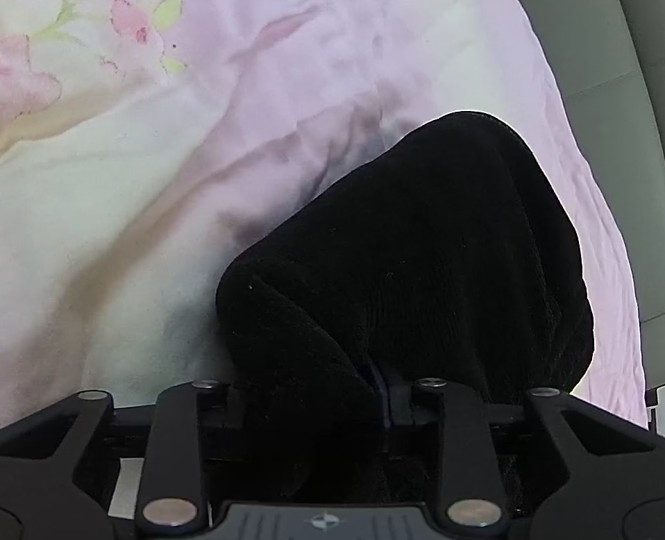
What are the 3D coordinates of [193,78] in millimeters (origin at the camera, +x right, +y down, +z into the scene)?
(-47, -65, 163)

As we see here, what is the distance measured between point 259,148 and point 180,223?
57mm

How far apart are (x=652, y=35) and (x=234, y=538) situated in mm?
1294

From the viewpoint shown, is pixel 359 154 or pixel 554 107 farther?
pixel 554 107

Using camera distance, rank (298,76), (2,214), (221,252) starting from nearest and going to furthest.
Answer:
1. (2,214)
2. (221,252)
3. (298,76)

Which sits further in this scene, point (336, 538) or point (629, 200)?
point (629, 200)

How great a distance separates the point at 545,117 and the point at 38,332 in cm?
80.4

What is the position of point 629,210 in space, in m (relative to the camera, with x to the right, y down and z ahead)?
(0.732, -0.133, 1.115)

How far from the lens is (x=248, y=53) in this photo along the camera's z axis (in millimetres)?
192

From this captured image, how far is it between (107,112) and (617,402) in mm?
1076

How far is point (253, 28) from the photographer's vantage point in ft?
0.642

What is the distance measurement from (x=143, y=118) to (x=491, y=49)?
515mm

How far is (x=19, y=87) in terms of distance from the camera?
0.106 meters

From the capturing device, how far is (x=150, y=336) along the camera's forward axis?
147 mm

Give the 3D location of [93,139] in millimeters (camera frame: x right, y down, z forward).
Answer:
(-66, -35, 128)

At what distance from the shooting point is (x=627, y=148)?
1055 millimetres

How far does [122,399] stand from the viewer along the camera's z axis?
0.442 ft

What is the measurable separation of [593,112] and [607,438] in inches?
45.67

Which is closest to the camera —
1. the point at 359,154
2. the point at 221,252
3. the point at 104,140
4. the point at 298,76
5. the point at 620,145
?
the point at 104,140

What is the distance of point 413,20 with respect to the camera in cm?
35.5

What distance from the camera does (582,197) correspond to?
2.717ft

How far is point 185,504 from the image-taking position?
2.48 inches

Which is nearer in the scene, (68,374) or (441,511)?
(441,511)
